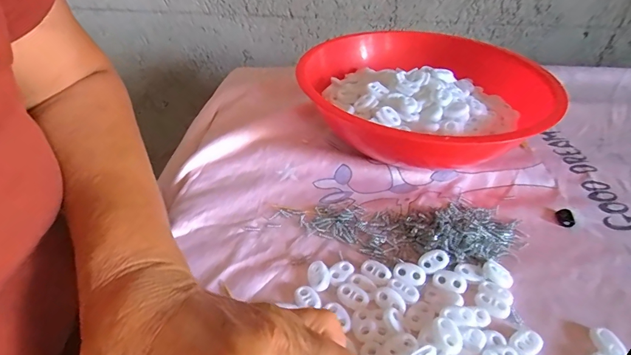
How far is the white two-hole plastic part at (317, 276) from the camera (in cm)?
26.9
